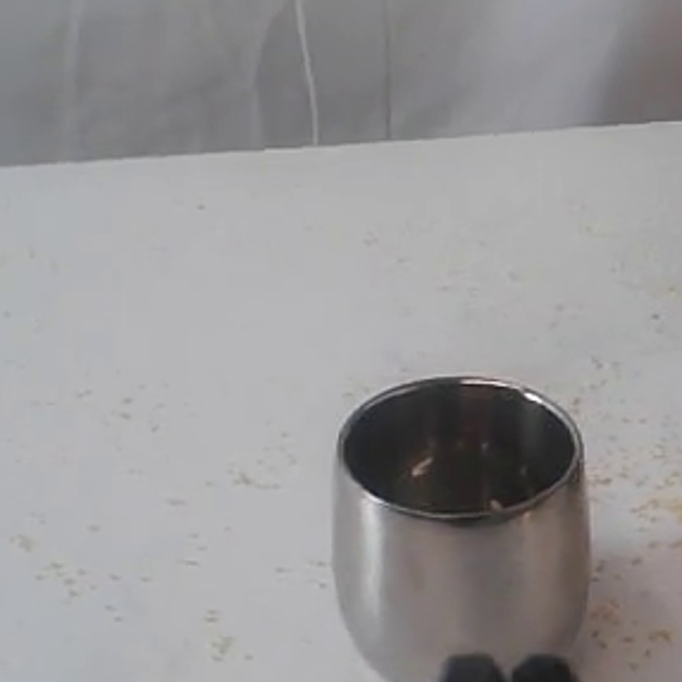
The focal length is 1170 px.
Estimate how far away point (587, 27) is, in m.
0.770
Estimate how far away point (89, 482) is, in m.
0.417
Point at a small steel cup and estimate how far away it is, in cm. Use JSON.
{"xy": [459, 470], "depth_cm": 34.9}
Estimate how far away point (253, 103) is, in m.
0.759
